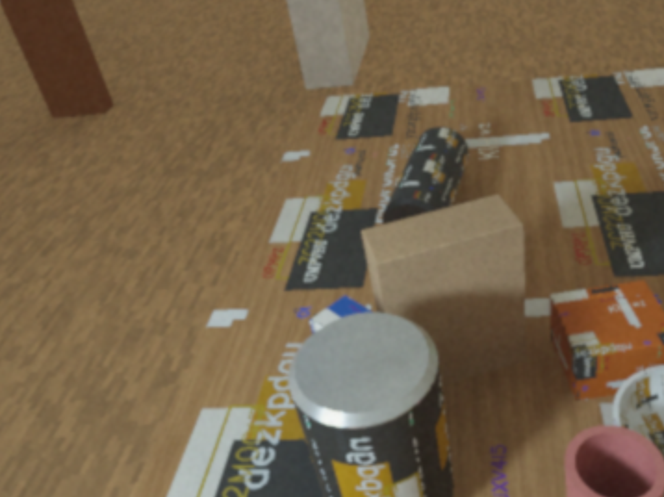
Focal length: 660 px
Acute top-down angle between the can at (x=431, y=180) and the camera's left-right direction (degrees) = 71
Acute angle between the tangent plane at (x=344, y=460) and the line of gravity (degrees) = 0
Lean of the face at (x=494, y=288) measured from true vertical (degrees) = 0
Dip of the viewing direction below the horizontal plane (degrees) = 35
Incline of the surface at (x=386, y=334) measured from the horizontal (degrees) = 0
